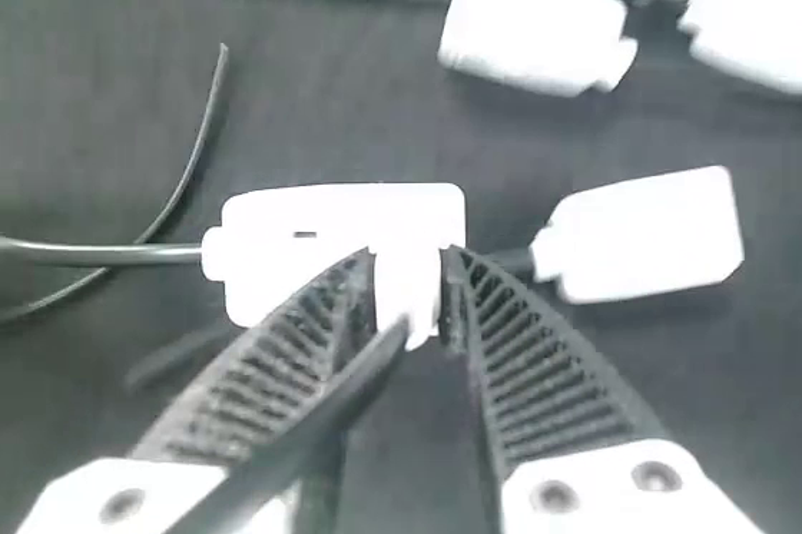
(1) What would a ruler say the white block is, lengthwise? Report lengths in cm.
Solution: It's 6.0 cm long.
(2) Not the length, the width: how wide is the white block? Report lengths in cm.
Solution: Around 3.4 cm, I'd say.
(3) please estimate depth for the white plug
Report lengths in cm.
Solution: The depth is 13.6 cm.
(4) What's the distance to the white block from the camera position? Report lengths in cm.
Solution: It's roughly 18.8 cm from the lens.
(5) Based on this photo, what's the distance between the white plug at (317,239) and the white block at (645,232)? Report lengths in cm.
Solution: Best guess: 9.9 cm.
